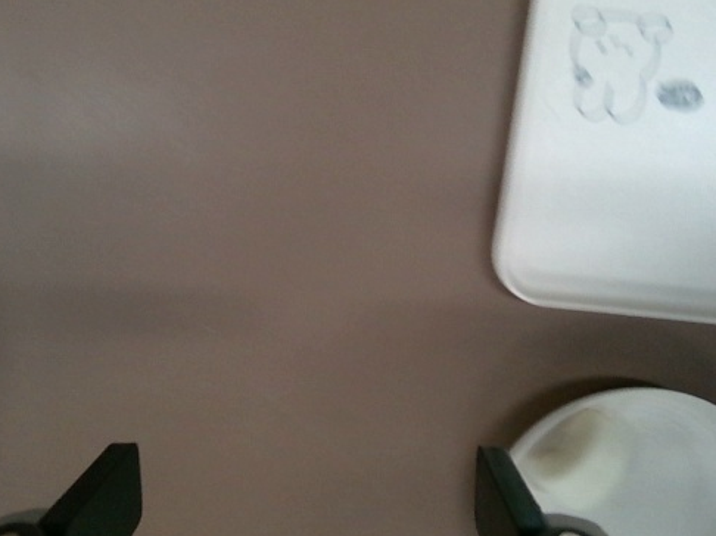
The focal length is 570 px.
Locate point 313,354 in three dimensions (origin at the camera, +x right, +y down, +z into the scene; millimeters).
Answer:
(-30, 57, 381)

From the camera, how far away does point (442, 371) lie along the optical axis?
385 millimetres

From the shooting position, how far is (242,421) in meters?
0.389

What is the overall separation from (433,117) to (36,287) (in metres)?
0.280

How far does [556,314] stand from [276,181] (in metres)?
0.202

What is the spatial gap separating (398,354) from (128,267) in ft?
0.610

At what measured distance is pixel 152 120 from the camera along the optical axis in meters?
0.351

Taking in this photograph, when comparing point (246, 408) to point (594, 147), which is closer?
point (594, 147)

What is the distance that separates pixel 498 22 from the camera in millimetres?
346

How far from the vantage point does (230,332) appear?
0.377 m

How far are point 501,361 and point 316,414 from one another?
13.0cm

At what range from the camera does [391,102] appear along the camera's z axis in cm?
35.3

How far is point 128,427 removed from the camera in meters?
0.388

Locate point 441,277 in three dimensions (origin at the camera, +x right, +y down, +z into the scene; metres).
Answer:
(0.054, 0.006, 0.374)

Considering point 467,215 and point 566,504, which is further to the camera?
point 566,504

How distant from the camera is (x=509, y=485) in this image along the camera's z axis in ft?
0.417

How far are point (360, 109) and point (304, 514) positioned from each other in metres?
0.280

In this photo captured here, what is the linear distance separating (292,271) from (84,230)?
0.137 meters

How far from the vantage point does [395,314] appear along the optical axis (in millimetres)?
377

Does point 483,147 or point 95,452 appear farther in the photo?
point 95,452

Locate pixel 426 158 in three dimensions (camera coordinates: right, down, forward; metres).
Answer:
(0.043, -0.069, 0.360)
